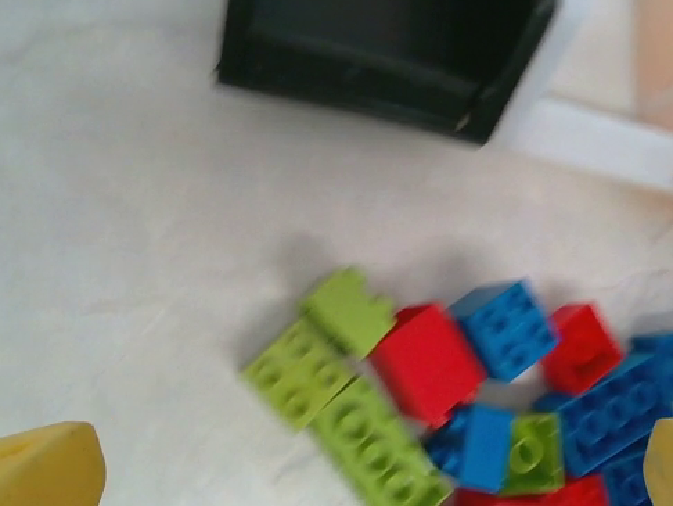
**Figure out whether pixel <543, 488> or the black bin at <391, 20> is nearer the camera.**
pixel <543, 488>

